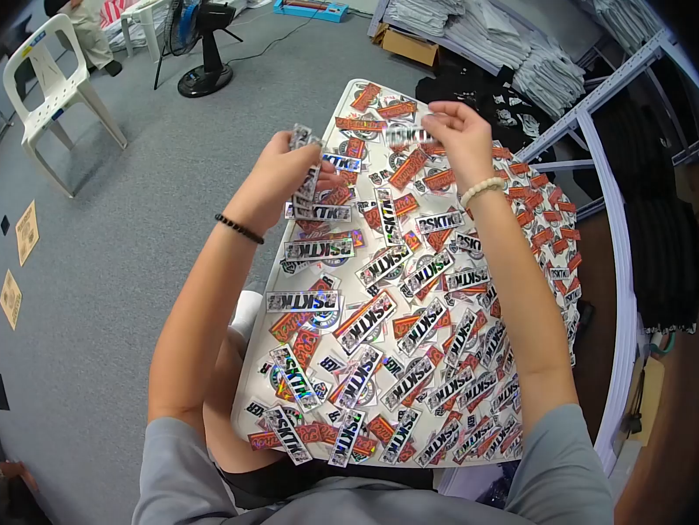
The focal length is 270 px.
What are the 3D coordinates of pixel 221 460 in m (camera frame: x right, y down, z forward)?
(-0.190, 0.296, 0.286)

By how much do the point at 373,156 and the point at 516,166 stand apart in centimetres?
31.8

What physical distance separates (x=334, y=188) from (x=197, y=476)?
35.5cm

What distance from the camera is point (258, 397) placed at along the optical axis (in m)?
0.265

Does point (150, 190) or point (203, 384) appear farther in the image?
point (150, 190)

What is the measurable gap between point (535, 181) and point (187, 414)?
0.702 m

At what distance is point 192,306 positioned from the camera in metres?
0.196

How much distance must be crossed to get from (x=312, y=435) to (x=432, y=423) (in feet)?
0.528

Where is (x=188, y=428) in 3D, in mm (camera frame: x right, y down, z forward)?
(-144, 148, 174)

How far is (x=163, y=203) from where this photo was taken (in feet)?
2.511

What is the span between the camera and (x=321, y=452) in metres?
0.264

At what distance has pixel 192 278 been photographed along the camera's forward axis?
204mm

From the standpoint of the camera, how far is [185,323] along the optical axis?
19.4 centimetres

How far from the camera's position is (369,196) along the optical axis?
0.355 meters

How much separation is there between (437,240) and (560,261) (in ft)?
1.058

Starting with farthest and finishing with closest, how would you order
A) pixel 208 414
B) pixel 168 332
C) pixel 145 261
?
1. pixel 145 261
2. pixel 208 414
3. pixel 168 332

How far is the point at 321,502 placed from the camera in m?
0.193

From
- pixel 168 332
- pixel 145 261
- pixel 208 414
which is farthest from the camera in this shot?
pixel 145 261

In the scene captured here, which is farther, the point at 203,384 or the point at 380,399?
the point at 380,399

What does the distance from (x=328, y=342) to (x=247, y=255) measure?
13.9cm

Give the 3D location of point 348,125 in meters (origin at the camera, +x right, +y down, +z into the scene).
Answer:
(0.000, -0.211, 0.375)

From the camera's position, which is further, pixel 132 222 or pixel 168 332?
pixel 132 222

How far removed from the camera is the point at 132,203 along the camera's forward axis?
73.4cm
